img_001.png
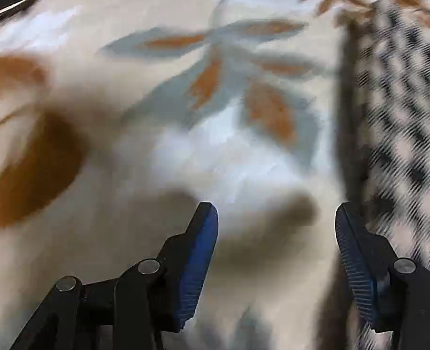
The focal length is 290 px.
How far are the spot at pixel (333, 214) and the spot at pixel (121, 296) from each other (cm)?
11.4 cm.
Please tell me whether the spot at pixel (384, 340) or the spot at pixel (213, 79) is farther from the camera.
The spot at pixel (213, 79).
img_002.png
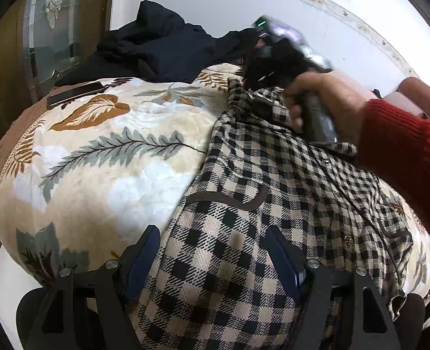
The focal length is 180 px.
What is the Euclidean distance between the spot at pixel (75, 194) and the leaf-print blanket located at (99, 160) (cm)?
5.8 cm.
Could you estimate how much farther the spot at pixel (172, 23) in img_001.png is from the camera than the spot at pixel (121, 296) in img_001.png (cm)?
11.4 cm.
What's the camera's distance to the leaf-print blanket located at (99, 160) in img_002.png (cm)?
19.7 cm.
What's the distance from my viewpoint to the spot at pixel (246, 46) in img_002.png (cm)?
56.2 cm.
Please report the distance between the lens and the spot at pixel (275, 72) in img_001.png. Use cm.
18.4 cm.
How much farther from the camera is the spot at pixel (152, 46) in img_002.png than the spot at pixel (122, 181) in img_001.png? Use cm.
22.2 cm.
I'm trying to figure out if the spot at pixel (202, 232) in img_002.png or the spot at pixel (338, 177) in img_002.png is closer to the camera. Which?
The spot at pixel (202, 232) in img_002.png.
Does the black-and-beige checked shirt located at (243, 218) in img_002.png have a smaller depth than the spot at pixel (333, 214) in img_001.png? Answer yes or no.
No.
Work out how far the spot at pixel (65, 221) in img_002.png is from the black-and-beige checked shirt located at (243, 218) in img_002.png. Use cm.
19.4 cm.
